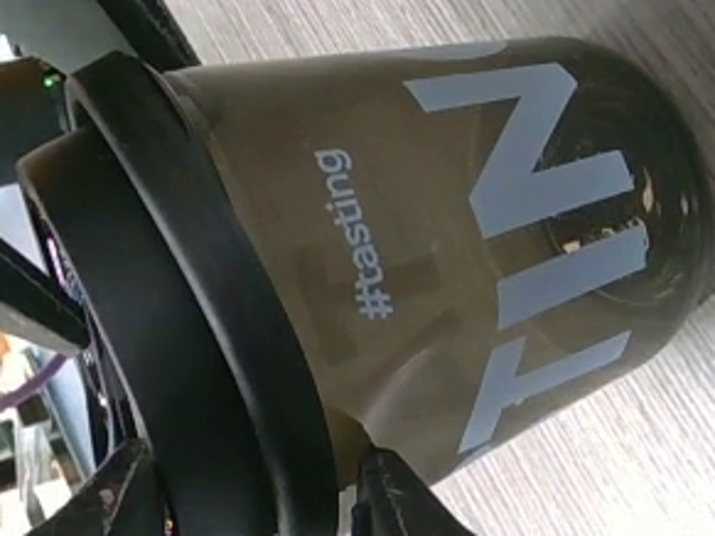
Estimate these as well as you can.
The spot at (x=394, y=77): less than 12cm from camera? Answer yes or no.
No
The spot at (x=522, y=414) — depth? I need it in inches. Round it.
6
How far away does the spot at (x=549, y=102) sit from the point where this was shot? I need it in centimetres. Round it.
16
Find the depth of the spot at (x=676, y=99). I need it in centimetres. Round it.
18
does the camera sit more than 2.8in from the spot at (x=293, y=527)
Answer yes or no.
Yes
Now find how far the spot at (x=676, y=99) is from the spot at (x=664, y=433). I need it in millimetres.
69
